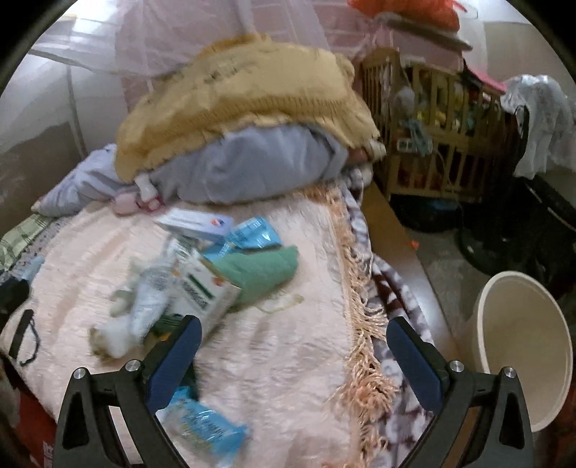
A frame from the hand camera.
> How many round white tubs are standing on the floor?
Just one.
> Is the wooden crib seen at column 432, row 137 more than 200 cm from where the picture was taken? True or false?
False
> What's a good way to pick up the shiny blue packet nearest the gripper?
Pinch it gently by an edge so it doesn't get crushed or torn.
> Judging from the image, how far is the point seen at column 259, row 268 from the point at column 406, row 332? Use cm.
18.7 cm
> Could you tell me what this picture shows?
It shows a cluttered bedroom seen from above a gripper, with assorted packets and a box scattered on a bed, folded bedding behind them, and other household things off to the side.
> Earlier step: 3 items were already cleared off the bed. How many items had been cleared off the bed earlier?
3 items.
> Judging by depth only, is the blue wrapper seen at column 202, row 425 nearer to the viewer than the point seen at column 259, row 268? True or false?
True
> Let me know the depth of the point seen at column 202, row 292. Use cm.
20.1 cm
